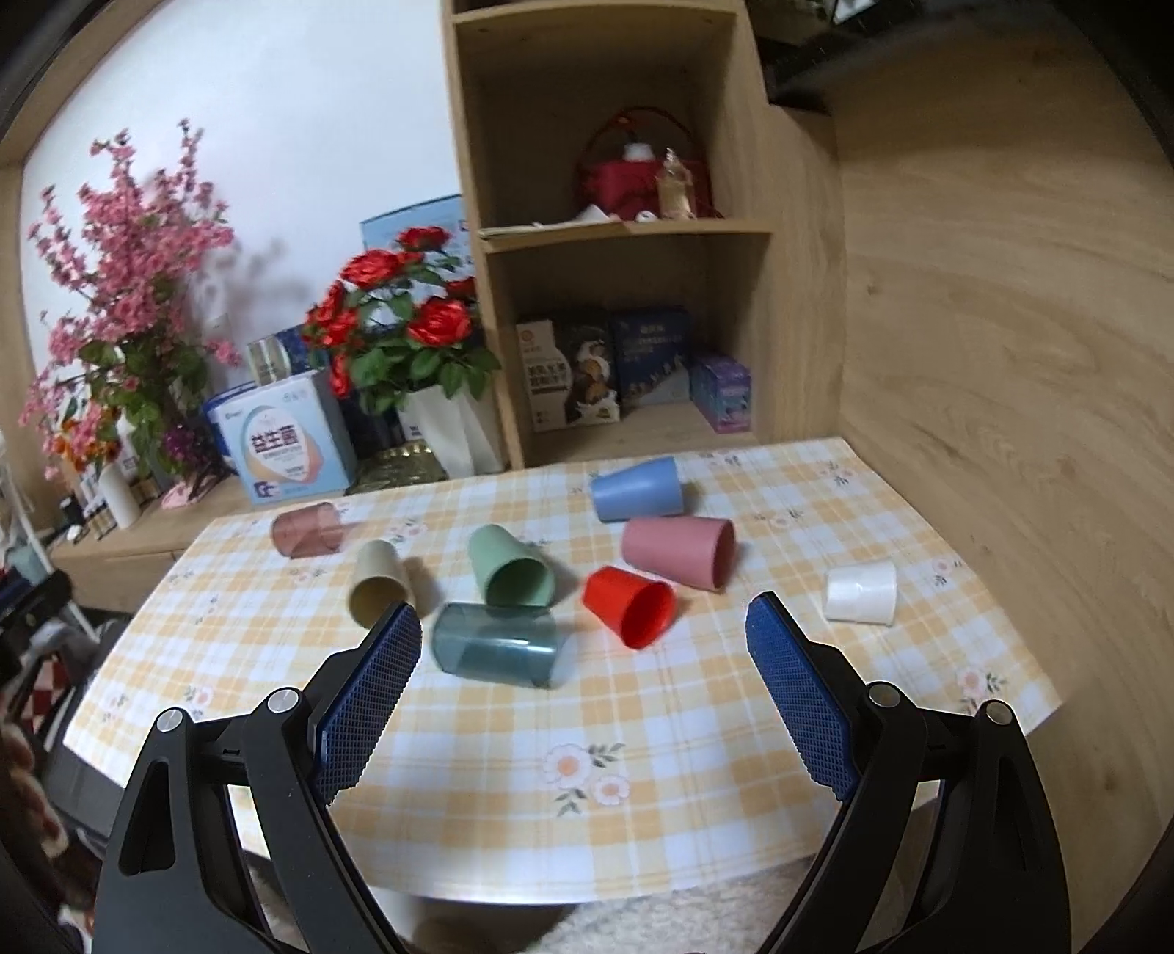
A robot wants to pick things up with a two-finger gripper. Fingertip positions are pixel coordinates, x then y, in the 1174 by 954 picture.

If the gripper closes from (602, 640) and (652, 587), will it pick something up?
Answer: No

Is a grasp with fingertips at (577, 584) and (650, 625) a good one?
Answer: Yes

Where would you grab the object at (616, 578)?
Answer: [[579, 588], [649, 621]]

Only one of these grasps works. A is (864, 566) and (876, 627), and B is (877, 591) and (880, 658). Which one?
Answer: A

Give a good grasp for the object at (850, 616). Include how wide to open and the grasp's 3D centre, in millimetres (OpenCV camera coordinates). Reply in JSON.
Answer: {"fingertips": [[815, 595], [900, 606]], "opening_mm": 87, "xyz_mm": [252, 102, 344]}

